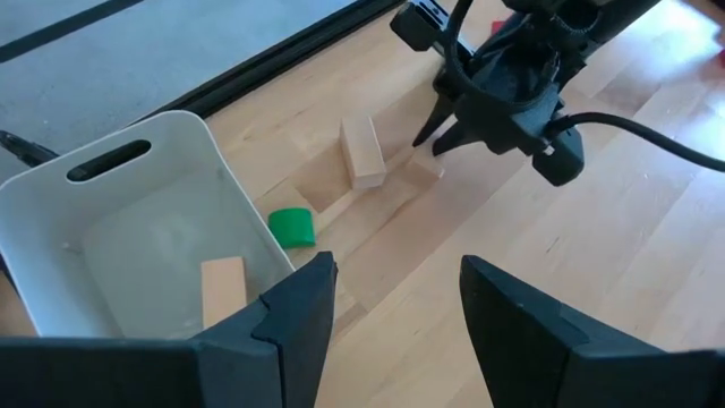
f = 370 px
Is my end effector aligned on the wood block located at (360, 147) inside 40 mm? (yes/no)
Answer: Yes
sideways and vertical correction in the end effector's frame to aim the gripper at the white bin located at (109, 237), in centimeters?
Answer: In the end effector's frame, pointing the fingers straight at the white bin located at (109, 237) calls for a shift of 22.2 cm to the left and 6.9 cm down.
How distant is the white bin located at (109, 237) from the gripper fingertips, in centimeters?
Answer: roughly 29.2 cm
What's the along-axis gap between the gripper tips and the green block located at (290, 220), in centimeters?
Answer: The green block located at (290, 220) is 19.4 cm ahead.
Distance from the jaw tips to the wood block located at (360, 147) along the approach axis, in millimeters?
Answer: It's 238 mm.
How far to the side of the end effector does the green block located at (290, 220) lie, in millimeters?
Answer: About 75 mm to the left.
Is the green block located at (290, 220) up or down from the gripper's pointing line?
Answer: In the gripper frame, the vertical direction toward the green block located at (290, 220) is down.
